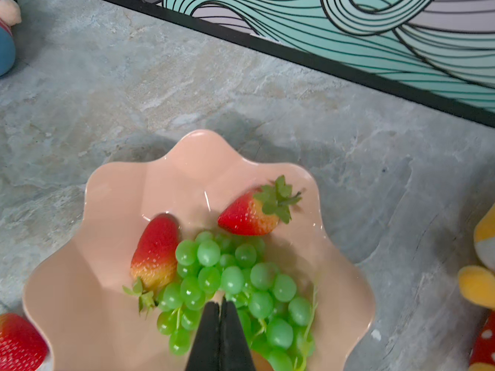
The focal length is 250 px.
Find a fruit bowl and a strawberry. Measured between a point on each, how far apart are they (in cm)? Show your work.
Fruit bowl: pixel (109, 349), depth ≈ 20.7 cm
Strawberry: pixel (254, 215), depth ≈ 20.7 cm
Gap across the image ≈ 15.8 cm
Depth gap = 20.7 − 20.7 = 0.0 cm
Distance = √(gap across the image² + depth gap²) = √(15.8² + 0.0²) = 15.8 cm
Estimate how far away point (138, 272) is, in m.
0.219
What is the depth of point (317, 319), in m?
0.199
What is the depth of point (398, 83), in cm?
33.9
